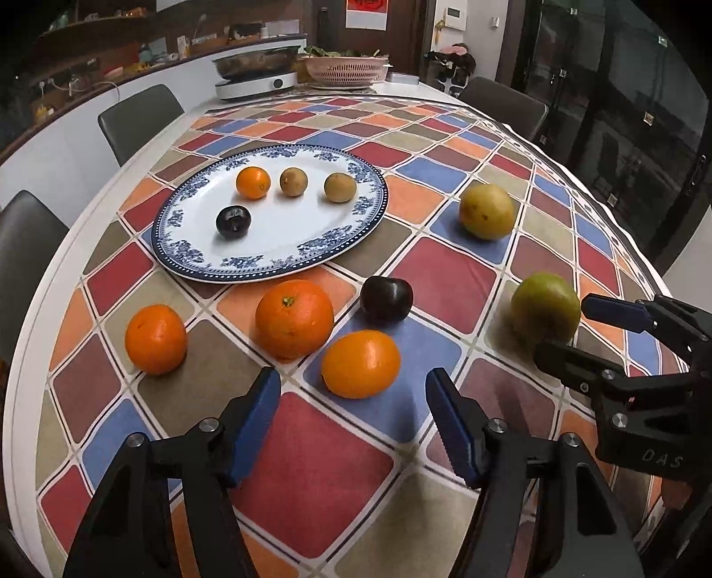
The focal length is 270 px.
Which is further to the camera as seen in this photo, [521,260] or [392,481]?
[521,260]

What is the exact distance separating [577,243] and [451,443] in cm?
29.3

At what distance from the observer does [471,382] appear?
0.460 feet

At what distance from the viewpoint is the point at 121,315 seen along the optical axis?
0.507ft

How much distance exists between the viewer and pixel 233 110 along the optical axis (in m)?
0.492

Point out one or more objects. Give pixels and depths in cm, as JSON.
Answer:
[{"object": "yellow pear", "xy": [487, 211], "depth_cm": 18.3}, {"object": "green fruit", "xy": [544, 308], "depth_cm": 12.7}, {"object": "dark plum", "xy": [386, 298], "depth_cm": 14.5}, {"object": "blue-and-white plate", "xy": [275, 249], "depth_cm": 18.8}]

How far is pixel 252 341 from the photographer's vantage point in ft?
0.493

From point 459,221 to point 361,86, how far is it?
0.659 m

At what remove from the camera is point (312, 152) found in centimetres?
27.8

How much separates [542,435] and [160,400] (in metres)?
0.224

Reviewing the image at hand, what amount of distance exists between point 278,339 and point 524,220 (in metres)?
0.270

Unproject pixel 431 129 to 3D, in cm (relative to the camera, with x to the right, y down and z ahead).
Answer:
(13.7, -30.1, 39.4)

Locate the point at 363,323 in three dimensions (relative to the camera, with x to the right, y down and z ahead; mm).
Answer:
(6, 12, 161)

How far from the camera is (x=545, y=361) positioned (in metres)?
0.115

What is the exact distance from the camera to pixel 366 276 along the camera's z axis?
18.3cm

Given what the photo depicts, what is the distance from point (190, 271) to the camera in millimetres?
162

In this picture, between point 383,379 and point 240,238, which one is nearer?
point 383,379

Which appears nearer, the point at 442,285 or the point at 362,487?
the point at 362,487
